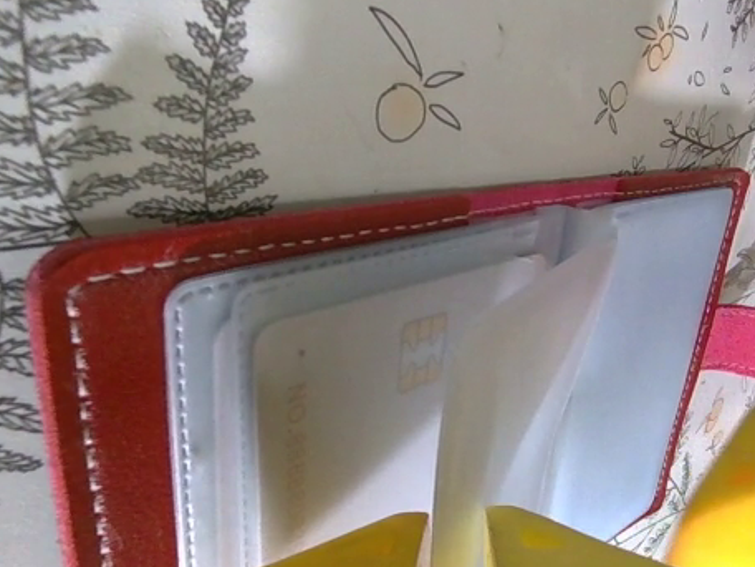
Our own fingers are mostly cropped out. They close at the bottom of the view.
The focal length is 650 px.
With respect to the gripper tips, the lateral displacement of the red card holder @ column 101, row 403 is 3.8 cm to the left.
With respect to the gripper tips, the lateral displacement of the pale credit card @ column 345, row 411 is 1.6 cm to the left.
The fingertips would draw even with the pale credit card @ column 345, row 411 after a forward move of 0.7 cm.
